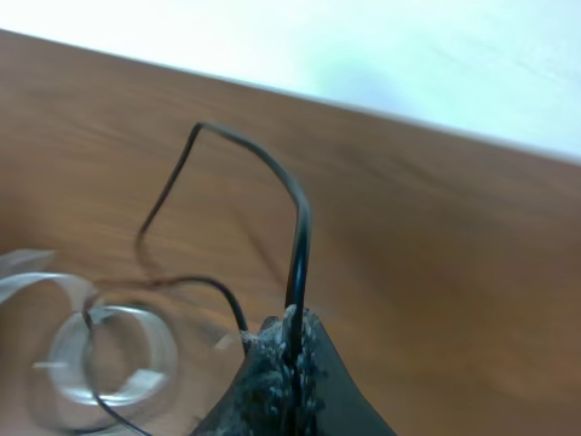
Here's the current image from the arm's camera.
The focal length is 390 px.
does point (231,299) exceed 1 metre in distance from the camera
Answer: No
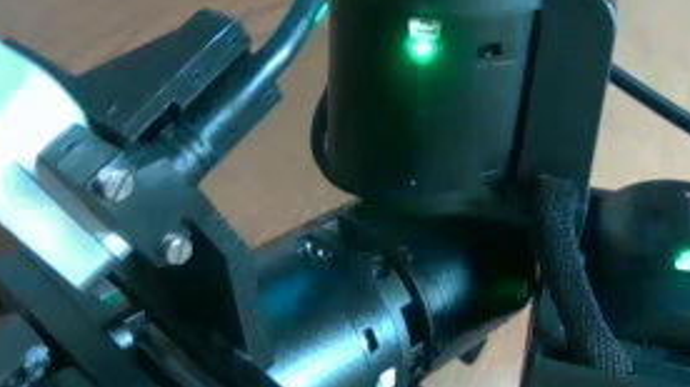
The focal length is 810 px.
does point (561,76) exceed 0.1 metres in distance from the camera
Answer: Yes
